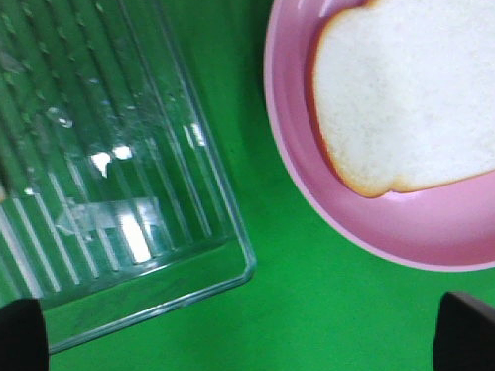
### Starting from the middle of the photo, should the arm slide left or right to touch the bread slice at pixel 434,79?
right

### If this photo were rotated a quarter turn anticlockwise, which part would the bread slice at pixel 434,79 end up in, top or bottom?
top

